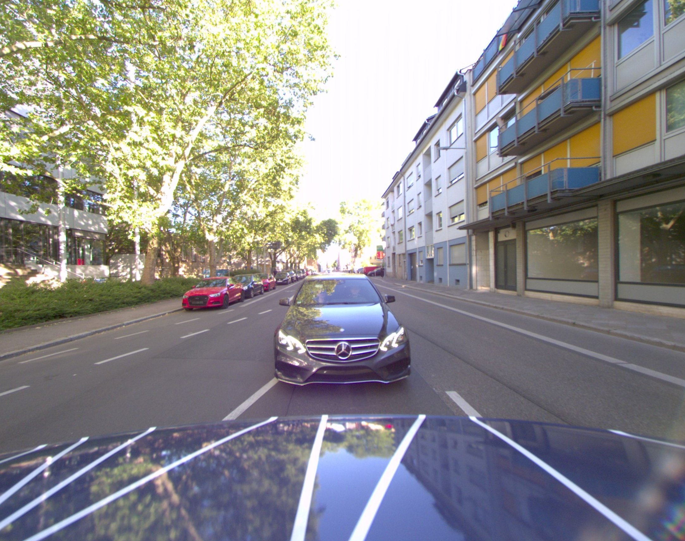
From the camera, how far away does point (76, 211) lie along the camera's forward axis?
23.1m

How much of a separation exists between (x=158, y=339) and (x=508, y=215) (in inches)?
516

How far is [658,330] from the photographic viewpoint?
23.4ft

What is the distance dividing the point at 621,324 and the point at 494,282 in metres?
7.81

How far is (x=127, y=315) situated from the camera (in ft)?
35.8

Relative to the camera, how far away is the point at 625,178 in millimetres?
7917

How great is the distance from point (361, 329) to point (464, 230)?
15162 mm

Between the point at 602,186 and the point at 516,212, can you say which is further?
the point at 516,212

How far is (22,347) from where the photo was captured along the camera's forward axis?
21.1ft

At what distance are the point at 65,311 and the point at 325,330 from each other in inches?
416

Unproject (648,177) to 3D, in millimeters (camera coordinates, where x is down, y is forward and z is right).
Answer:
(-2201, 7311, 7253)

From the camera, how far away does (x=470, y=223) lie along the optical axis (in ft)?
58.9

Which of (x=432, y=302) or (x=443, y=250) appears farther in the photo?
(x=443, y=250)

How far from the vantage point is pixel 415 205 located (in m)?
29.5

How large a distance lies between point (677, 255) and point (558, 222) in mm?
6909

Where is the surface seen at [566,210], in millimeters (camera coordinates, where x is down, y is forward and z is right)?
(-2135, 10880, 8008)

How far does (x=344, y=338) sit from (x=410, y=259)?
30020mm

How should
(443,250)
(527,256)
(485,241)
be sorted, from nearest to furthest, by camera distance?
(527,256) < (485,241) < (443,250)

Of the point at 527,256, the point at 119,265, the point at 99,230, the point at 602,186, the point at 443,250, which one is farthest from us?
the point at 119,265

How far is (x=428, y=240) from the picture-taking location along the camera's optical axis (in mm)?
25964

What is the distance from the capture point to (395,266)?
4057 cm

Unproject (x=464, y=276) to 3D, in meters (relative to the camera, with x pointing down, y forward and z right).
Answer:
(0.41, 19.01, 7.79)

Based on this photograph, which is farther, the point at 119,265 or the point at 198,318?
the point at 119,265
